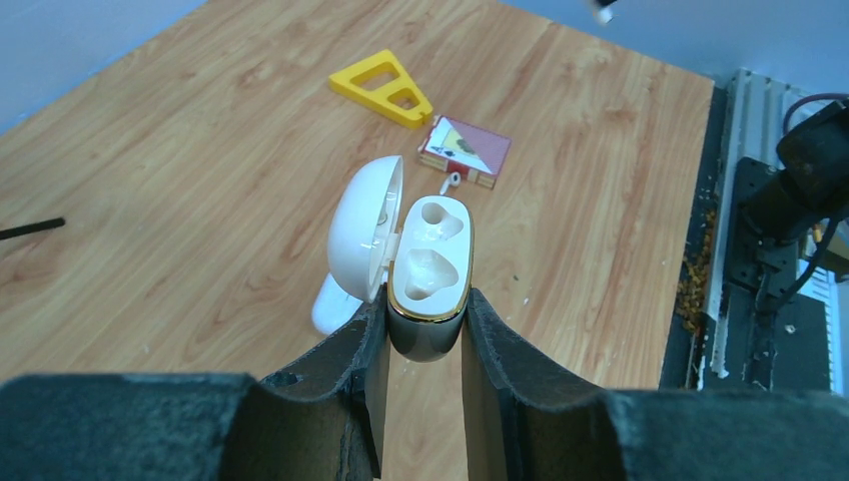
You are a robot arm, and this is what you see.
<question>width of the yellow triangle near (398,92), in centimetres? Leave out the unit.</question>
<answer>11.6</answer>
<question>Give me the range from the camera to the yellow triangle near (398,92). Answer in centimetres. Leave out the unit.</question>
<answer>53.7</answer>
